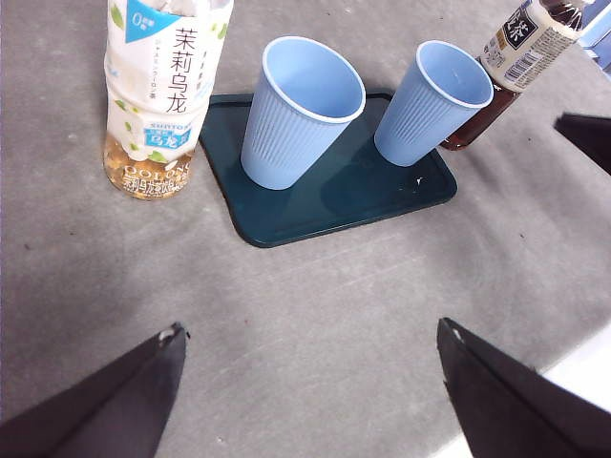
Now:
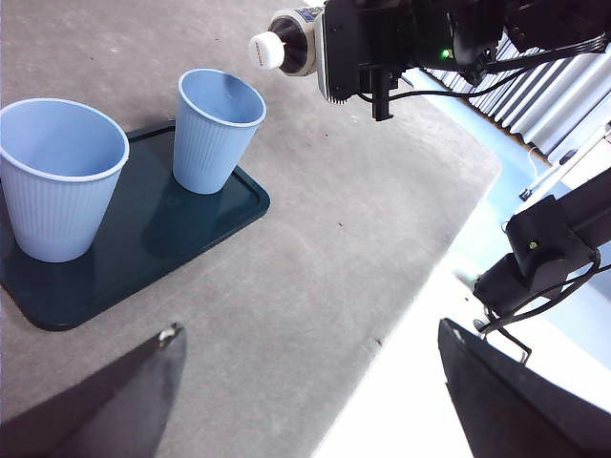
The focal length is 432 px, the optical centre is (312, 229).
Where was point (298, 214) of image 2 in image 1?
[480, 211]
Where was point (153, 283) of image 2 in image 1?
[335, 233]
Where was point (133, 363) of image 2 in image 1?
on the gripper
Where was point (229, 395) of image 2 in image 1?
[377, 359]
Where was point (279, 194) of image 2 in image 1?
[466, 186]
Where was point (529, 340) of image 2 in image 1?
out of view
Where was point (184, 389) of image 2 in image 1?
[341, 337]
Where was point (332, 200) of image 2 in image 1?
[519, 209]
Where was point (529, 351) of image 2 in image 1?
out of view
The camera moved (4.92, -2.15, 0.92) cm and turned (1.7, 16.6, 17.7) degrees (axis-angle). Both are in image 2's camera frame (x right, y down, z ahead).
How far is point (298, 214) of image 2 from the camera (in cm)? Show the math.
In image 1: (480, 211)
Lens distortion: small
Corrected for the turn = (480, 211) rotated by (-1.7, -16.6, -17.7) degrees = (338, 196)
Parallax in x = 338 - 298 = 40 px
Pixels from centre = 338 - 312 = 26 px
Depth = (focal length * move right - pixels from centre * move ahead) / parallax = (432 * 4.92 - 26 * 0.92) / 40 = (2125.44 - 23.92) / 40 = 2101.52 / 40 = 52.5 cm
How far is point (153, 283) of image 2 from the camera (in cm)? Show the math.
In image 1: (335, 233)
Lens distortion: small
Corrected for the turn = (335, 233) rotated by (-1.7, -16.6, -17.7) degrees = (212, 258)
Parallax in x = 212 - 153 = 59 px
Pixels from centre = 212 - 312 = -100 px
Depth = (focal length * move right - pixels from centre * move ahead) / parallax = (432 * 4.92 - (-100) * 0.92) / 59 = (2125.44 - (-92)) / 59 = 2217.44 / 59 = 37.6 cm
